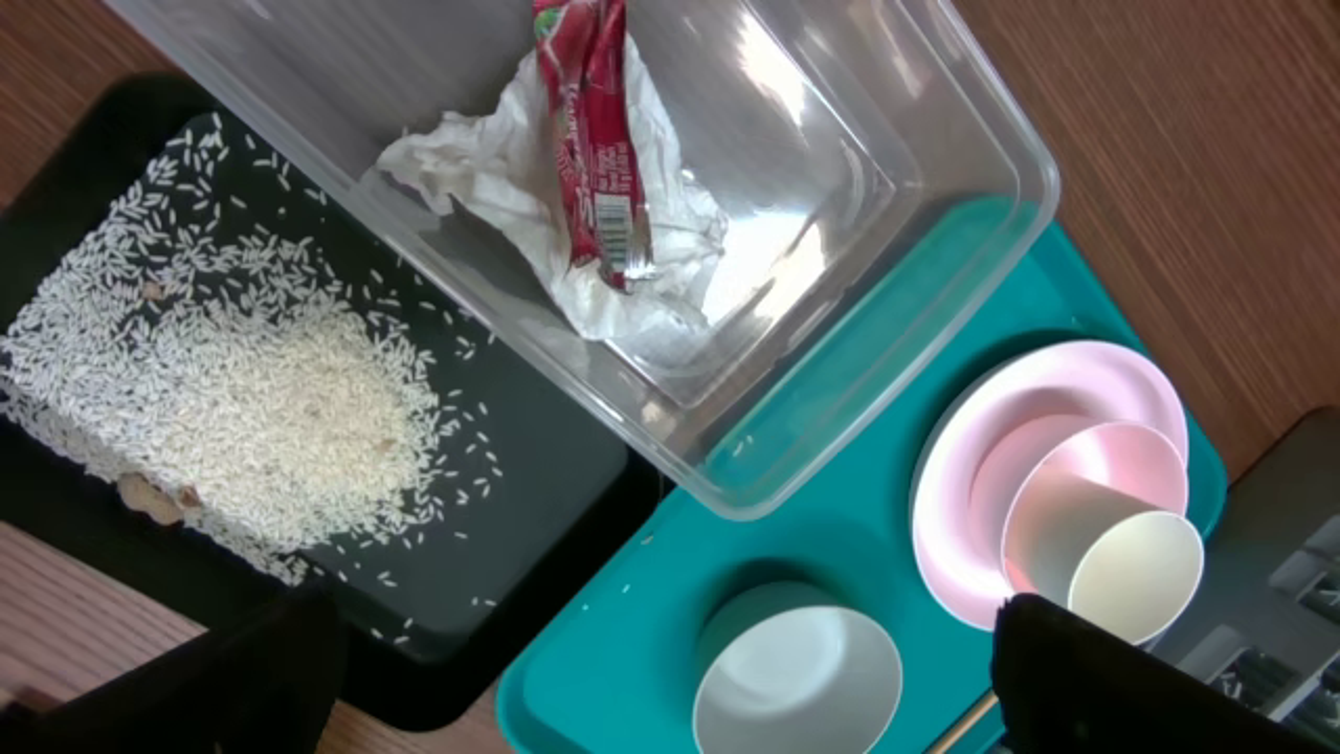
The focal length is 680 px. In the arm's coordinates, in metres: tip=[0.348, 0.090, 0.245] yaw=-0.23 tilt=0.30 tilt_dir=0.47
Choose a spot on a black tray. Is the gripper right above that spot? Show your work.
Black tray: at (415, 681)
Where the gripper would land: (558, 329)
Offset right in the image: about -0.080 m
Offset up in the image: about -0.192 m
Image right, in the arm's axes = (cos(yaw), sin(yaw)) = (cos(-0.23), sin(-0.23)) = (0.974, -0.228)
Image up, in the arm's axes = (-sin(yaw), cos(yaw)) = (0.228, 0.974)
Move = offset right * image right + offset up * image up = -0.080 * (0.974, -0.228) + (-0.192) * (0.228, 0.974) = (-0.122, -0.169) m
Target = tip + move = (0.348, 0.090) + (-0.122, -0.169) = (0.226, -0.079) m
Distance to move = sqrt((-0.122)^2 + (-0.169)^2) = 0.208 m
Lined up (within 0.02 m)? 0.208 >= 0.02, so no
